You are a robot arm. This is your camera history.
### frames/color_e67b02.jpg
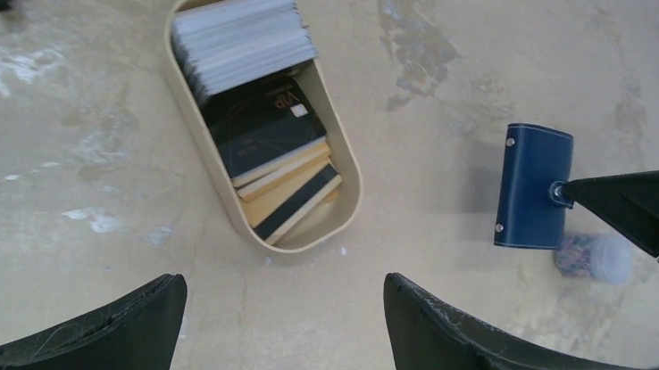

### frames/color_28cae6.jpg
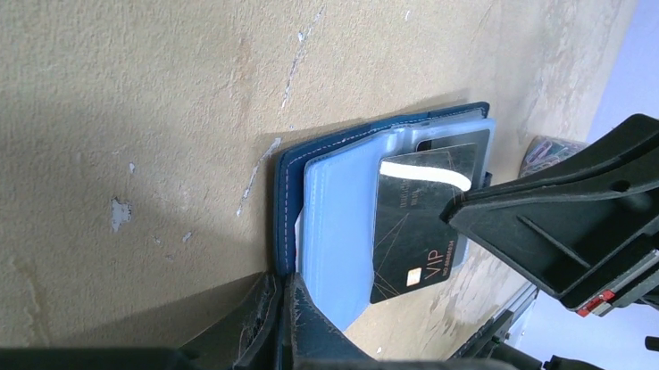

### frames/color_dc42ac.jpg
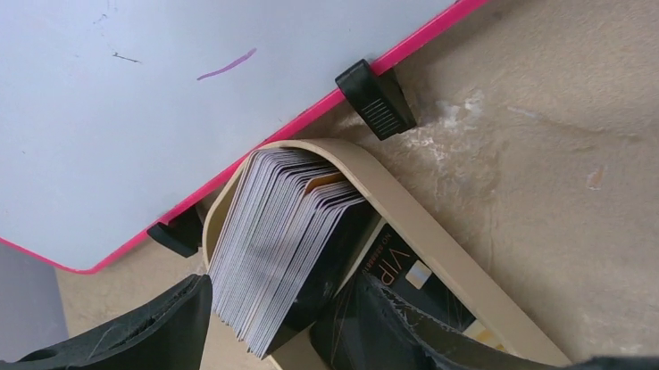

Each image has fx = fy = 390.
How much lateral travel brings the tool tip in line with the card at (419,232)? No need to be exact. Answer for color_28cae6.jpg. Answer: right by 7 centimeters
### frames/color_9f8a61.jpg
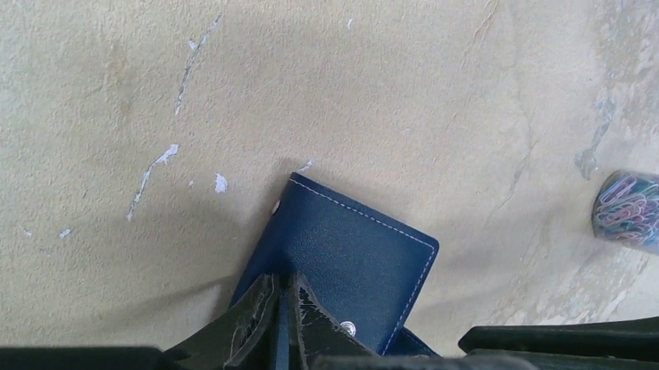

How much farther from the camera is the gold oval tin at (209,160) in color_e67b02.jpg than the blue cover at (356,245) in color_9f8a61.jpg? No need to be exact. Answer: 11 centimeters
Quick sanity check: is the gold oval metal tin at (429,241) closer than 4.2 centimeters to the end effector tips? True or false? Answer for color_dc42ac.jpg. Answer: false
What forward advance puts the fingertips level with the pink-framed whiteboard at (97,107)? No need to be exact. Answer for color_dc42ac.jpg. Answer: 7 centimeters
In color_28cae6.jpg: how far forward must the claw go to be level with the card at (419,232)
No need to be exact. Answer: 5 centimeters
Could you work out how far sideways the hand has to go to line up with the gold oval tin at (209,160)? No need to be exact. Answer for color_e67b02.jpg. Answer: left by 6 centimeters
